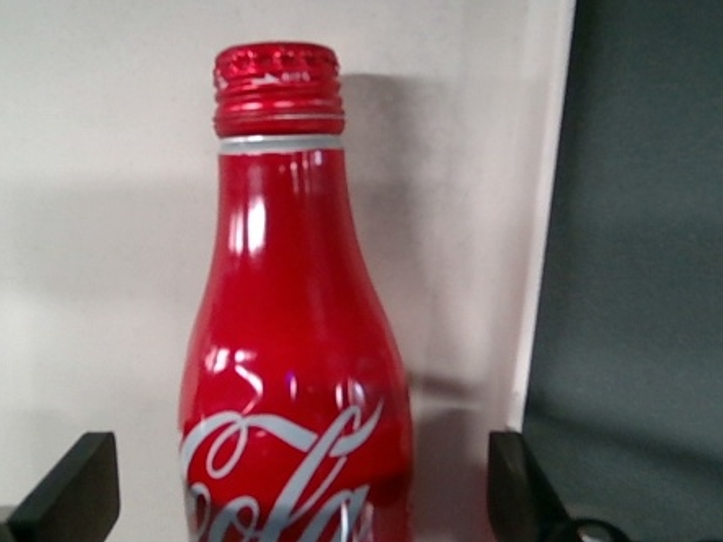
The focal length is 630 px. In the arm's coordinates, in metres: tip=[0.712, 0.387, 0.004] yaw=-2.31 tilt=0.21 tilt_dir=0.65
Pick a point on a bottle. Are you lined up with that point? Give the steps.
Bottle: pixel (294, 392)
Going straight down, the gripper lands at: (296, 443)
Error right in the image: about 0.007 m
Error up in the image: about 0.023 m
Image right, in the arm's axes = (cos(yaw), sin(yaw)) = (cos(-2.31), sin(-2.31)) = (-0.674, -0.739)
Image up, in the arm's axes = (-sin(yaw), cos(yaw)) = (0.739, -0.674)
Move = error right * image right + error up * image up = 0.007 * (-0.674, -0.739) + 0.023 * (0.739, -0.674) = (0.012, -0.021) m
Target = tip + move = (0.712, 0.387) + (0.012, -0.021) = (0.724, 0.366) m
Length of the move = sqrt(0.012^2 + (-0.021)^2) = 0.024 m
Lined up (within 0.02 m)? 0.024 >= 0.02, so no
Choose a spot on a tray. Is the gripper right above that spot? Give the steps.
Tray: pixel (2, 80)
Going straight down, the gripper lands at: (296, 443)
Error right in the image: about -0.097 m
Error up in the image: about 0.097 m
Image right, in the arm's axes = (cos(yaw), sin(yaw)) = (cos(-2.31), sin(-2.31)) = (-0.674, -0.739)
Image up, in the arm's axes = (-sin(yaw), cos(yaw)) = (0.739, -0.674)
Move = error right * image right + error up * image up = -0.097 * (-0.674, -0.739) + 0.097 * (0.739, -0.674) = (0.137, 0.006) m
Target = tip + move = (0.712, 0.387) + (0.137, 0.006) = (0.849, 0.393) m
Length of the move = sqrt(0.137^2 + 0.006^2) = 0.137 m
Lined up (within 0.02 m)? 0.137 >= 0.02, so no
